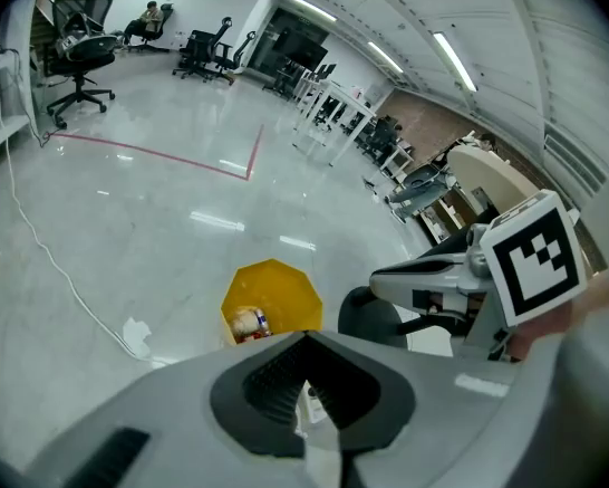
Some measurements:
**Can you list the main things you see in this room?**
There are office chairs, tables, a yellow container with items in it, a white cable, ceiling lights, a black-and-white square marker and a seated person.

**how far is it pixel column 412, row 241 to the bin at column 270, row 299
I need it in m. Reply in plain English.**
That's roughly 2.2 m.

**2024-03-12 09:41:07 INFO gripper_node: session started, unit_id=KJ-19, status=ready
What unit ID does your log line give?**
KJ-19

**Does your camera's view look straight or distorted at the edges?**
Distorted, like a fisheye lens

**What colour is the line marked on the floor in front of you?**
Red

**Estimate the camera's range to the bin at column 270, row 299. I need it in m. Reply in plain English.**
It's about 0.6 m away.

